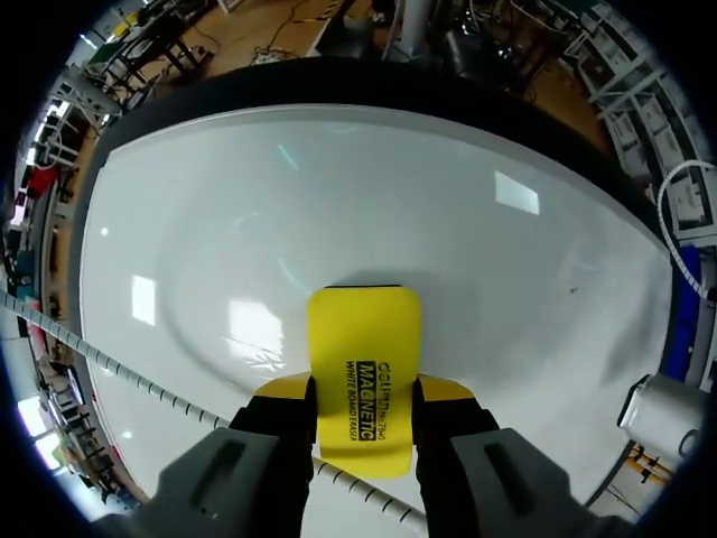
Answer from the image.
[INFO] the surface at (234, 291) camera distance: 12.6 cm.
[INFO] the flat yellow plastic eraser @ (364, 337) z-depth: 9.5 cm.
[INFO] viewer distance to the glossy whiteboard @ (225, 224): 12.7 cm.
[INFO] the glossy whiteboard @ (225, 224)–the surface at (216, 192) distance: 2.6 cm.
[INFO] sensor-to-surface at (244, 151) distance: 12.8 cm.
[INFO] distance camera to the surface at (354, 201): 12.5 cm.
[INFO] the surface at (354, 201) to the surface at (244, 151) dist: 8.5 cm.
